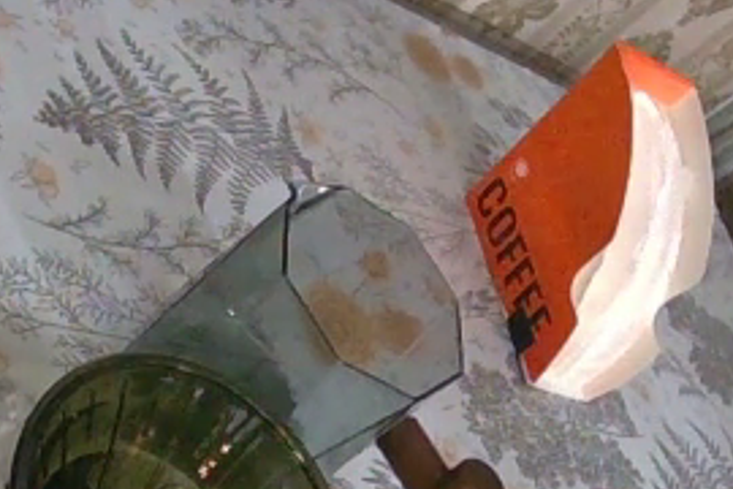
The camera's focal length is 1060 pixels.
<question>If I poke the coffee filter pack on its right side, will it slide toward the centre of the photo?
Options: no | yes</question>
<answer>yes</answer>
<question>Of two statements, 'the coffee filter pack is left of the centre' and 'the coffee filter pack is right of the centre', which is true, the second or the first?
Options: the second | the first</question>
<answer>the second</answer>
